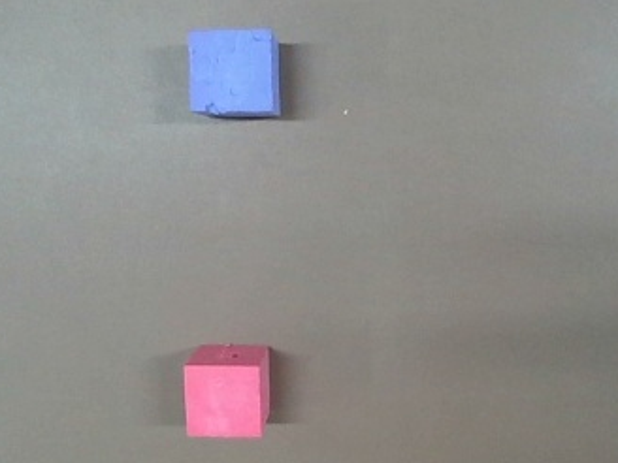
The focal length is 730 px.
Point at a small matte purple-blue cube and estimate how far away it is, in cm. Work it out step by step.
Position in the image: (232, 61)
Edge pixels: (191, 73), (277, 73)
Span in pixels = 277 - 191 = 86 px
True span ≈ 6.3 cm
Depth = focal length × true span / span in pixels = 730 × 6.3 / 86 = 53.5 cm
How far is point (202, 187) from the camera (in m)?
0.605
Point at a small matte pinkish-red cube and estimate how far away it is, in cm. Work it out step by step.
Position in the image: (228, 403)
Edge pixels: (227, 345), (227, 435)
Span in pixels = 435 - 345 = 90 px
True span ≈ 7.5 cm
Depth = focal length × true span / span in pixels = 730 × 7.5 / 90 = 60.8 cm
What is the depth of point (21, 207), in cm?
60.8
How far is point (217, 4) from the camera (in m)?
0.579
